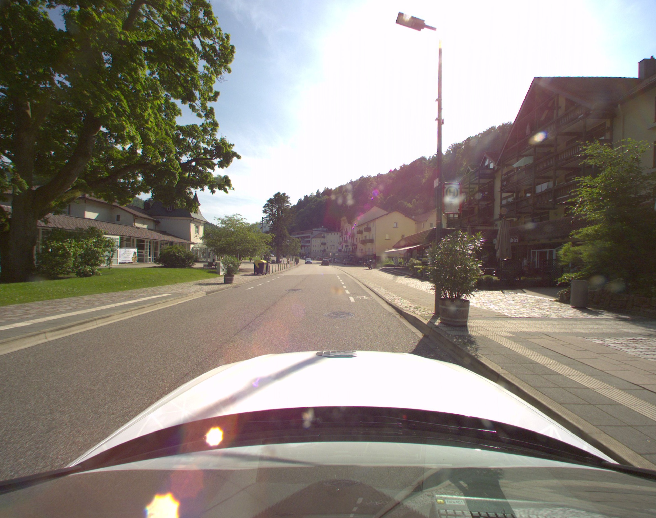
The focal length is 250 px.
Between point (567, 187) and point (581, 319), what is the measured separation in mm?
18585

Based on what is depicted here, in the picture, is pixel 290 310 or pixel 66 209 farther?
pixel 66 209

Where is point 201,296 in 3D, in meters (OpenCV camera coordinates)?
(-5.57, 1.62, 10.44)

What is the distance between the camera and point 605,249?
23.8 feet

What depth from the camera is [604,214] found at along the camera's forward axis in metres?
7.77

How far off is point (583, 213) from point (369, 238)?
61100mm

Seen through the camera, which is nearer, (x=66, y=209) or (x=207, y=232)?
(x=66, y=209)

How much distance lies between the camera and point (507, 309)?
22.4 ft

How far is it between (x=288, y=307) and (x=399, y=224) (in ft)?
202

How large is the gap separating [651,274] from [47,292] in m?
18.7

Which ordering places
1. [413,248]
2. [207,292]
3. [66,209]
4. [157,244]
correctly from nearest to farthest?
[207,292] < [66,209] < [413,248] < [157,244]

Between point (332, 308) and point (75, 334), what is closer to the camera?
point (75, 334)

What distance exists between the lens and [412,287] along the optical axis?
42.1 feet

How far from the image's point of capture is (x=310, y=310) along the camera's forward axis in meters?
7.31

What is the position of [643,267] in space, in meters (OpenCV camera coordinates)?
(9.09, 0.29, 7.17)

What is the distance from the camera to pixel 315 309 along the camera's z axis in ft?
24.5

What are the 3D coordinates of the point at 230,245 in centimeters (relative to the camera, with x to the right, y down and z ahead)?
(-1023, -117, 2452)

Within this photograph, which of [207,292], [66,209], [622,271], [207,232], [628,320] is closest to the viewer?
[628,320]

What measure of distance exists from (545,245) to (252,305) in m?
26.7

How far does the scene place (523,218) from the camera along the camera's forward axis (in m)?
25.3

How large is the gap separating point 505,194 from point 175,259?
34.6m

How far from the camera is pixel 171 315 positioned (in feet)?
22.5

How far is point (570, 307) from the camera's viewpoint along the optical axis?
7370 mm
